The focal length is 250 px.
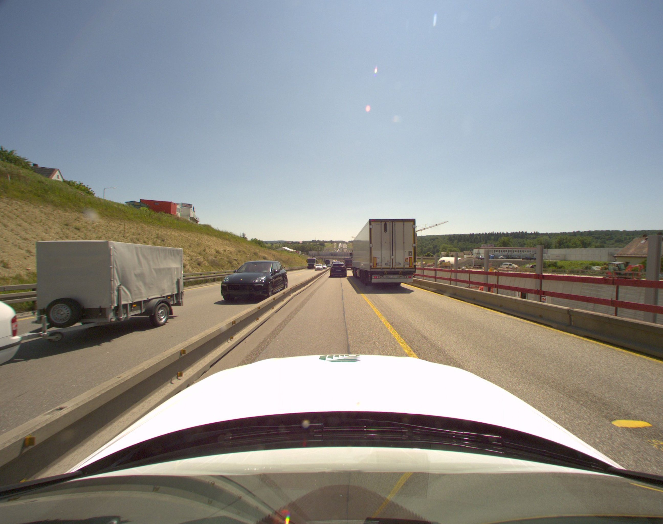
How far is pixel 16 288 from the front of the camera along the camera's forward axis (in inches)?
138

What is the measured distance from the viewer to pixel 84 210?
21.3 metres

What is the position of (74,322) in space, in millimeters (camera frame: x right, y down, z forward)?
(-4345, 1016, 4116)

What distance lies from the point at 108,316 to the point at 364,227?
1327 cm

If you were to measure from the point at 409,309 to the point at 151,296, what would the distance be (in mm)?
7135

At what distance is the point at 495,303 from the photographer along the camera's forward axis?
8.01m

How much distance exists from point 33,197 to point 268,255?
4863 centimetres

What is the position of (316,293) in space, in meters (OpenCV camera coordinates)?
(-0.97, 1.64, 12.47)

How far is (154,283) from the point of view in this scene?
623 centimetres

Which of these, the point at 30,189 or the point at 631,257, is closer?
the point at 30,189

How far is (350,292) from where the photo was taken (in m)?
12.7

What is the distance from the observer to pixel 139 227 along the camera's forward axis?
26078 millimetres

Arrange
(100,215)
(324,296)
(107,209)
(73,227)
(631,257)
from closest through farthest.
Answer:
(324,296)
(73,227)
(100,215)
(107,209)
(631,257)

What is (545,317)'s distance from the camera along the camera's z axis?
6079 millimetres

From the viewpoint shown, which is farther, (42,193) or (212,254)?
(212,254)

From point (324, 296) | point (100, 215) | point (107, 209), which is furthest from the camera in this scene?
point (107, 209)

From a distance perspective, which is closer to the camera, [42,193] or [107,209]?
[42,193]

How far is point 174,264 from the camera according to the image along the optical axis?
23.2ft

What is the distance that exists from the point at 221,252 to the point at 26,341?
36.5m

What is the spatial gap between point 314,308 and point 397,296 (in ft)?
14.9

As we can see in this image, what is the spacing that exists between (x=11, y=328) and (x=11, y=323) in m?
0.08

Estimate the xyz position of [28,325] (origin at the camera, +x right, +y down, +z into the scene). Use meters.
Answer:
(-4.25, 0.89, 3.43)

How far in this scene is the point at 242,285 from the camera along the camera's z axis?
1059cm
